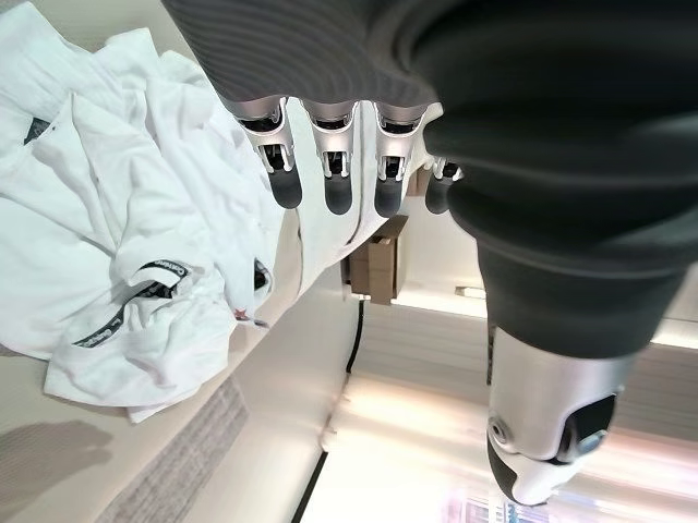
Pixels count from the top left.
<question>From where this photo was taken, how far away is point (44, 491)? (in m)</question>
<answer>0.311 m</answer>
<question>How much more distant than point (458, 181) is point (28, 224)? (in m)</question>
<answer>0.176 m</answer>
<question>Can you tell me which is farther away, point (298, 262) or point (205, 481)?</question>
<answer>Point (205, 481)</answer>
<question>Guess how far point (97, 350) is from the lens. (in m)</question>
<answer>0.293 m</answer>
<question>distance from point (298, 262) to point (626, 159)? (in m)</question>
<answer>0.613 m</answer>
